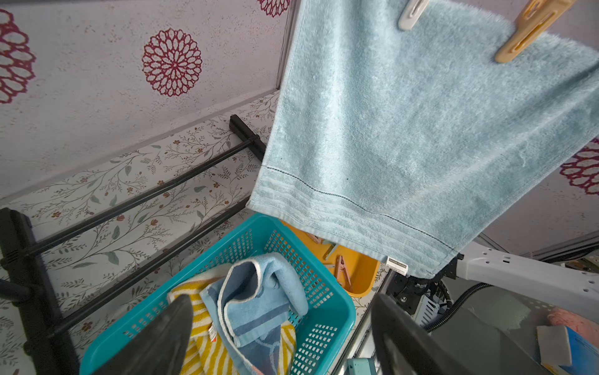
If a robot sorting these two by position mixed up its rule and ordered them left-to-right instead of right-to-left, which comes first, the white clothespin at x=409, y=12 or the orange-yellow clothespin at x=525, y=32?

the white clothespin

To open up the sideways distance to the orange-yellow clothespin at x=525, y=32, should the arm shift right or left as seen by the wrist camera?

left

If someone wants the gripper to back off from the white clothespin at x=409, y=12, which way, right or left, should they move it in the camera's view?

left

